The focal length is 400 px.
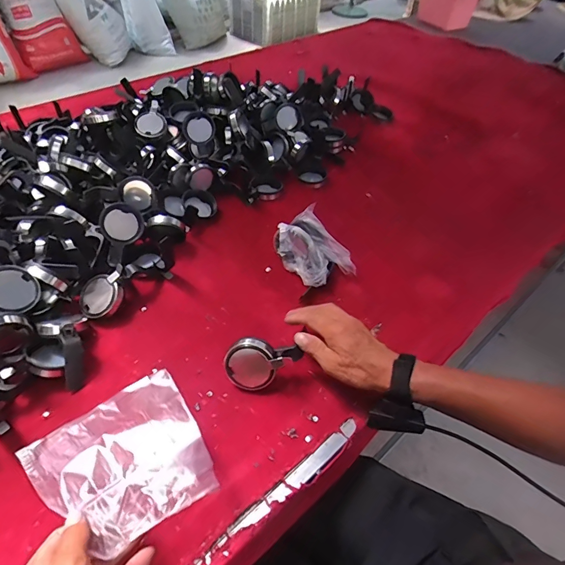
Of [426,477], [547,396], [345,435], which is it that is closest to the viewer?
[547,396]

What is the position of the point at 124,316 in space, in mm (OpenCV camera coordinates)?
(-256, 56, 644)

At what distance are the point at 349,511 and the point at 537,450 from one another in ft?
0.84

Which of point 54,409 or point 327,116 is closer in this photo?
point 54,409

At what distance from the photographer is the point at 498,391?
449 millimetres

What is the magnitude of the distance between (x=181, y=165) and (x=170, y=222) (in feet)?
0.65

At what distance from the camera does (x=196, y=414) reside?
533 millimetres

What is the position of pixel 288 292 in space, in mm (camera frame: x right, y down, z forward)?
(10, 17, 691)

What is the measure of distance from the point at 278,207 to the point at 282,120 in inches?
13.94

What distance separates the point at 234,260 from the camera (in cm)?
76.2

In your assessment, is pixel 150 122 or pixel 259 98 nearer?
pixel 150 122

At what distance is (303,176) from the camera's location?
97.2cm

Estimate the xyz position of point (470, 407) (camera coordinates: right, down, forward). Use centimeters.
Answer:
(21.9, 14.5, 46.2)

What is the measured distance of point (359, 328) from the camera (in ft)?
1.70

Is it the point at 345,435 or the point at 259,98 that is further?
the point at 259,98

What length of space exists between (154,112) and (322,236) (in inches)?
21.90

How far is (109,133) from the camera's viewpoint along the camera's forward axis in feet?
3.09

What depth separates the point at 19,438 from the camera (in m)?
0.51

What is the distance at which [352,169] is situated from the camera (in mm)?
976

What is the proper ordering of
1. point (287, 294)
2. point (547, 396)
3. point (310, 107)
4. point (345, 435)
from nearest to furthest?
point (547, 396) → point (345, 435) → point (287, 294) → point (310, 107)

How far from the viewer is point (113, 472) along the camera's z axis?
411 millimetres

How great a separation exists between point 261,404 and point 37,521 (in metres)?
0.28

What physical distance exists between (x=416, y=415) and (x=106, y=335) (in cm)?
46.4
